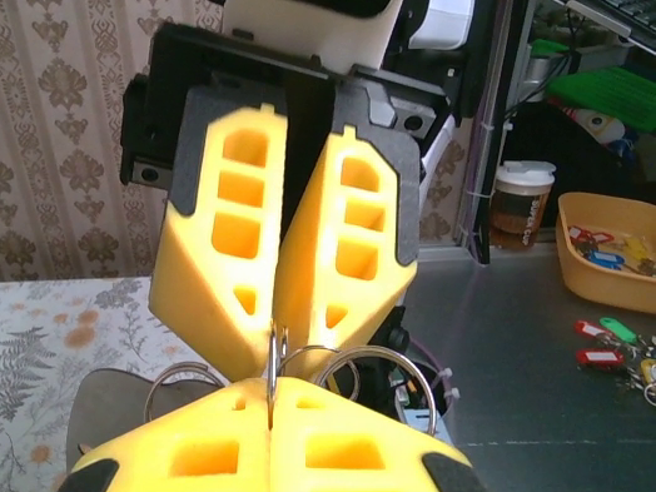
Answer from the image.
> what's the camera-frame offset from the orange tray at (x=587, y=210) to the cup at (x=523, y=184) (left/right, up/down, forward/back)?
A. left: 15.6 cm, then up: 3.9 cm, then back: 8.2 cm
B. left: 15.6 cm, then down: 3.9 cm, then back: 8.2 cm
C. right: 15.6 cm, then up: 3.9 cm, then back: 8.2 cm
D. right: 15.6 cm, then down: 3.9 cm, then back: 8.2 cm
A.
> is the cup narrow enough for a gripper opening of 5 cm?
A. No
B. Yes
A.
